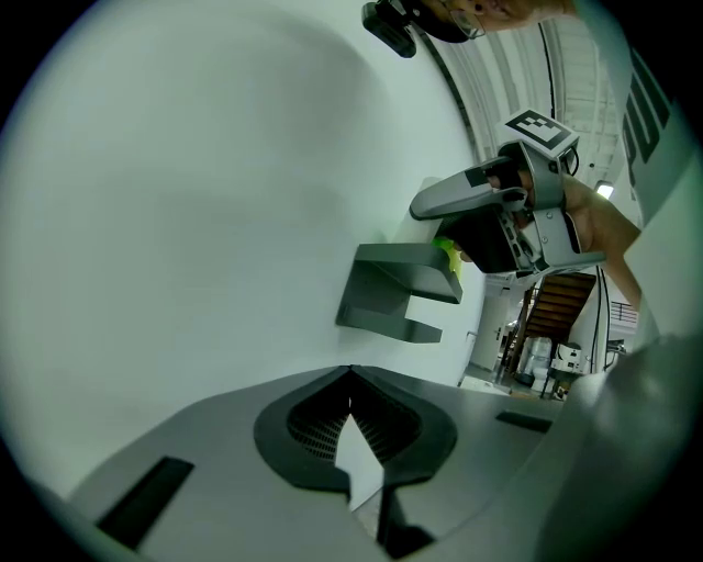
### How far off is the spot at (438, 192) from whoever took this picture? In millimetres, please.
129 millimetres

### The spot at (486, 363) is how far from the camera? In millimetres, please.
2558 millimetres

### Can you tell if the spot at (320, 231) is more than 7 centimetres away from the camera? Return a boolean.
True

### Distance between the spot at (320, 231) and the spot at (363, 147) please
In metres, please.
0.131 metres

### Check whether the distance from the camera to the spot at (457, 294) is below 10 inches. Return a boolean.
True

